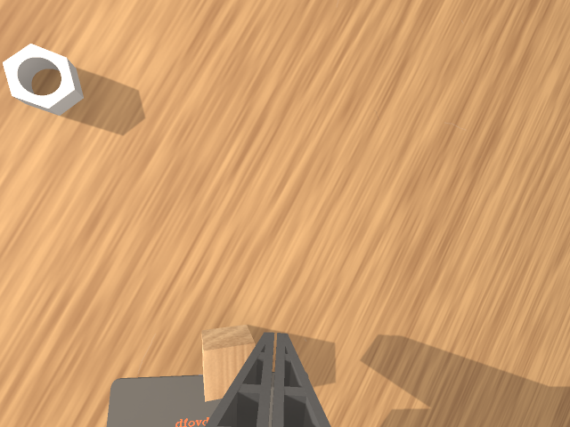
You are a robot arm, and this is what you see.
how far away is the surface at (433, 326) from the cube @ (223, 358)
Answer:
I get 117 millimetres.
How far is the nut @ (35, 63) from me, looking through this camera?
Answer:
114 millimetres or so.
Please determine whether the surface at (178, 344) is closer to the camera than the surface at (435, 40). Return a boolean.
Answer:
true
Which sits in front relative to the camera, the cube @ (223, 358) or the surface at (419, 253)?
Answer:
The cube @ (223, 358) is the nearer one.
